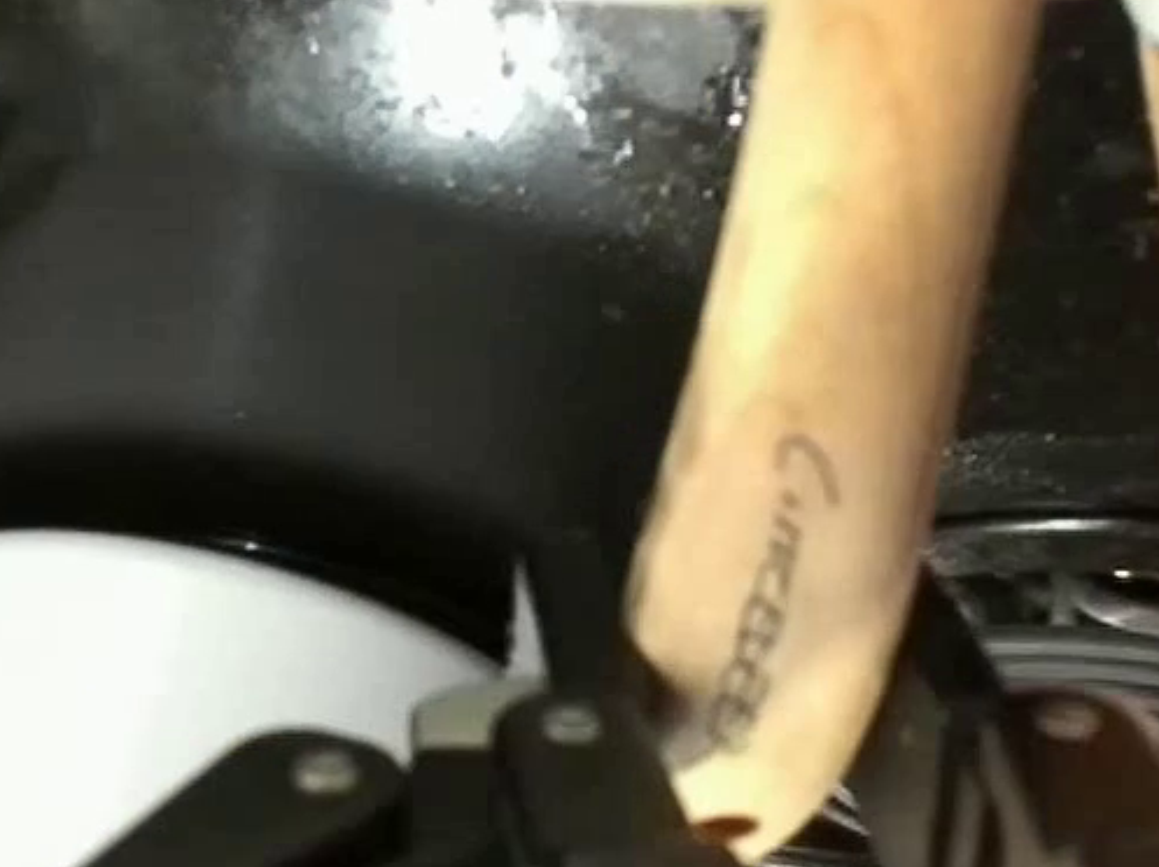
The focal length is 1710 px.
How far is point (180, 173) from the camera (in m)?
0.308
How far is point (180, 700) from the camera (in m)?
0.395
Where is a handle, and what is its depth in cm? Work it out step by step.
Position in the image: (812, 423)
Opposite edges: (729, 209), (984, 265)
Apparent span = sqrt((984 - 729)**2 + (265 - 209)**2) = 261 px
Physical span ~ 2.0 cm
Depth = focal length * physical span / apparent span = 1710 * 2.0 / 261 = 13.1 cm
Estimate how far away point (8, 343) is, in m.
0.381
